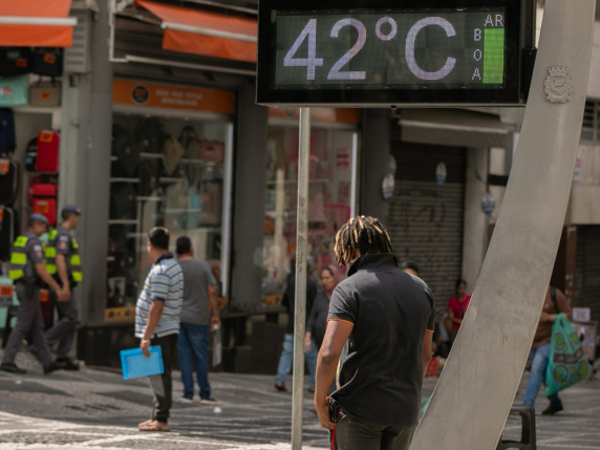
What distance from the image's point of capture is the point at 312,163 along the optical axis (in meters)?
18.1

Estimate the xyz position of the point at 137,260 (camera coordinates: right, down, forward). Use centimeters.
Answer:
(-228, 50, 1487)

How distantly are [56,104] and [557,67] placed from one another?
32.3 feet

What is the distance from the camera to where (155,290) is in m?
9.35

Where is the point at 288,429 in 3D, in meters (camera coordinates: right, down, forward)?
(-0.11, 1.96, 10.14)

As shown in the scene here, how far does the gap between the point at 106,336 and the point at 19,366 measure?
1.64 m

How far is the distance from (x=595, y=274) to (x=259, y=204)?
12.9m

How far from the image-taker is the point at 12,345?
11.9 metres

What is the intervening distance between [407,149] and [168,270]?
11769 millimetres

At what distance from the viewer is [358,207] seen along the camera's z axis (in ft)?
62.5

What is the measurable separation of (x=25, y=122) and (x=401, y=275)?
10.3m

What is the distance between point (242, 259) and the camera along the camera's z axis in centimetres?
1620

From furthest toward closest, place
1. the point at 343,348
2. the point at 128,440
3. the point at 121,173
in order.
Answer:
the point at 121,173
the point at 128,440
the point at 343,348

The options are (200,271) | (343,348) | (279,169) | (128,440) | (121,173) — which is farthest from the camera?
(279,169)

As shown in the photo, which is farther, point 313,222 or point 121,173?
point 313,222

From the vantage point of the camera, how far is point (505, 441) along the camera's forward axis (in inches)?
305

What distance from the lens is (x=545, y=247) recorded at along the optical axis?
5084mm

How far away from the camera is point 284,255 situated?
17404 millimetres

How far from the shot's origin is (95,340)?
1389 centimetres

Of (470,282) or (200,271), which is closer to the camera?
(200,271)

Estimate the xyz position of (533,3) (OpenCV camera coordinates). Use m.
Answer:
(1.13, -1.07, 5.14)

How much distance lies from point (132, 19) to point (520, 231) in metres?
9.94

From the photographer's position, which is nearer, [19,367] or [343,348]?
[343,348]
